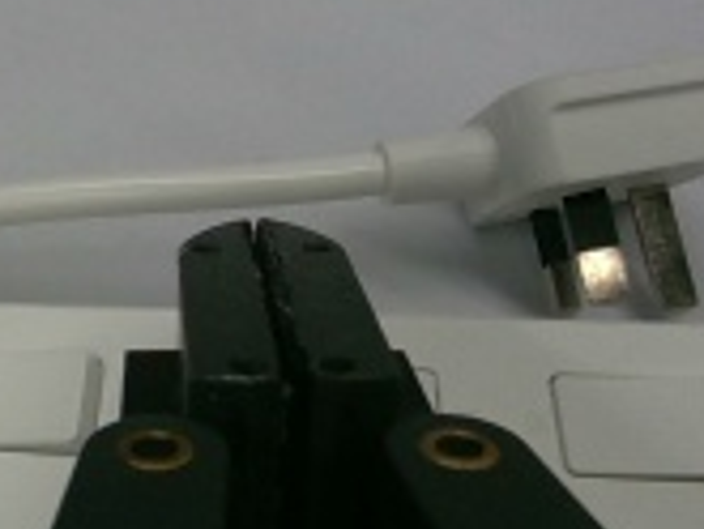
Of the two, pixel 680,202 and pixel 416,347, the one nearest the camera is pixel 416,347.
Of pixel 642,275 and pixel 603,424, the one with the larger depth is pixel 642,275.
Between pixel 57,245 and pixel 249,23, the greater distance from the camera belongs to pixel 249,23.
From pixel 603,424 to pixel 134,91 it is one hundred nine millimetres.
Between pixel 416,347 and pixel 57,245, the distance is seventy millimetres.
